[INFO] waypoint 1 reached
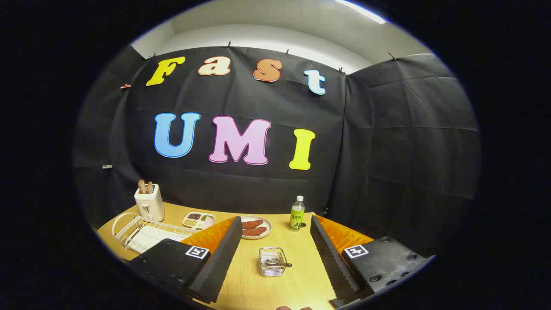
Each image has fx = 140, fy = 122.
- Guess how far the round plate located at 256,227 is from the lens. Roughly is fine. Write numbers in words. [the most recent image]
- fifty-eight centimetres
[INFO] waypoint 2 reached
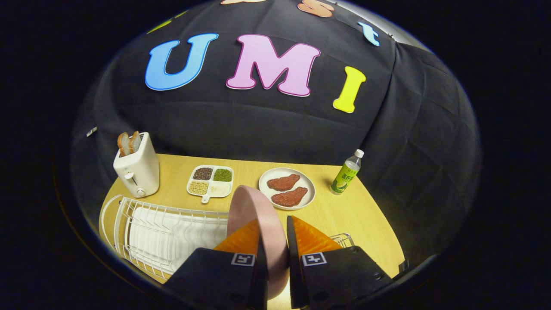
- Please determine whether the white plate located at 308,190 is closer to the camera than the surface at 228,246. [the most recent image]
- no
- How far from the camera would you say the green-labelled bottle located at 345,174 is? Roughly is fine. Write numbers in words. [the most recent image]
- forty-four centimetres
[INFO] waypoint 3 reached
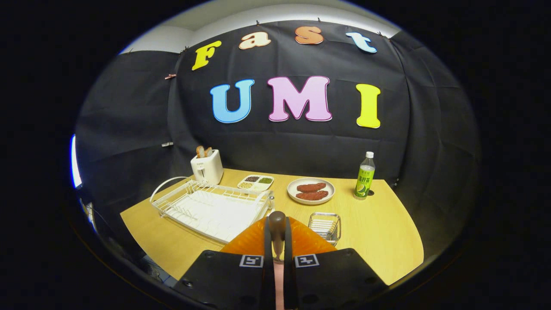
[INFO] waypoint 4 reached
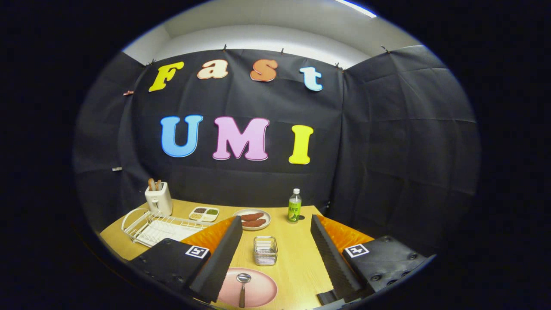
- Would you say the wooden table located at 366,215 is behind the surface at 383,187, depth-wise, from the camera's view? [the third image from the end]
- no
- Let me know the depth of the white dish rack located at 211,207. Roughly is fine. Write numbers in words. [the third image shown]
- forty-five centimetres
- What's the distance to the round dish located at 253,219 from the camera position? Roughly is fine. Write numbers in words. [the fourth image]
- sixty-three centimetres
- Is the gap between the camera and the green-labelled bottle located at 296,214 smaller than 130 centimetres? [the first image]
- yes
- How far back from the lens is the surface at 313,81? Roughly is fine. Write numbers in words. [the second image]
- forty-eight centimetres
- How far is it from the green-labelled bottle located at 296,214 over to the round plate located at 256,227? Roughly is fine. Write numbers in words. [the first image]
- twenty centimetres
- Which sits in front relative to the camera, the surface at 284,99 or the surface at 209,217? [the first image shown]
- the surface at 209,217
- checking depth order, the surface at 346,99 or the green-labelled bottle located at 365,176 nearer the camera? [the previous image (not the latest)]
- the green-labelled bottle located at 365,176
